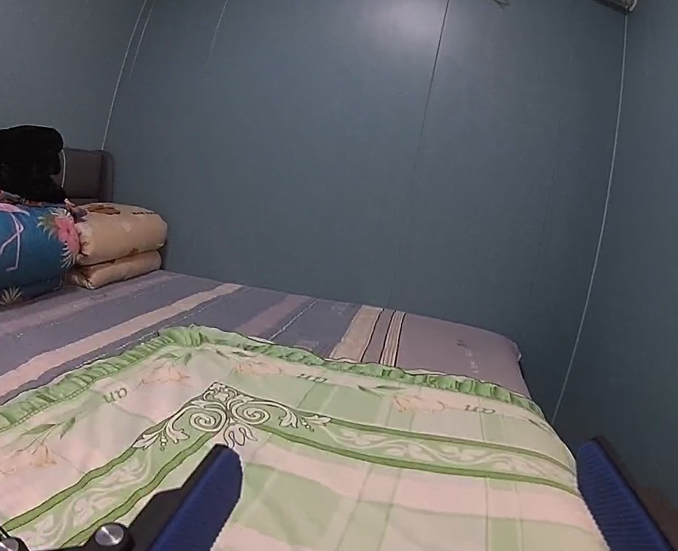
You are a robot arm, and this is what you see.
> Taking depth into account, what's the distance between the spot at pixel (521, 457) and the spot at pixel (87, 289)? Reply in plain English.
The spot at pixel (87, 289) lies at a distance from the spot at pixel (521, 457) of about 1.67 meters.
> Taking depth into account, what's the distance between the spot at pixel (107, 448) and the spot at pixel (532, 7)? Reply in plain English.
The spot at pixel (532, 7) lies at a distance from the spot at pixel (107, 448) of about 2.22 meters.
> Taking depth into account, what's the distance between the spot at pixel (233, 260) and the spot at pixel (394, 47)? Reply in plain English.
The spot at pixel (394, 47) lies at a distance from the spot at pixel (233, 260) of about 1.28 meters.
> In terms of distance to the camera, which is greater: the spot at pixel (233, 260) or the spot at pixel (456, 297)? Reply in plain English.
Comparing the spot at pixel (233, 260) with the spot at pixel (456, 297), the object at greater depth is the spot at pixel (233, 260).
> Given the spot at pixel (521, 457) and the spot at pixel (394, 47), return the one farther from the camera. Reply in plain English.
Of the spot at pixel (521, 457) and the spot at pixel (394, 47), the one farther from the camera is the spot at pixel (394, 47).
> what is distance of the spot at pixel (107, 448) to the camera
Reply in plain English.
The camera depth at the spot at pixel (107, 448) is 0.53 meters.
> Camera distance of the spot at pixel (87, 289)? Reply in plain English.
The spot at pixel (87, 289) is at a depth of 1.53 meters.
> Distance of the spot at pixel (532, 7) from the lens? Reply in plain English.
Seen from the camera, the spot at pixel (532, 7) lies at a depth of 1.55 meters.
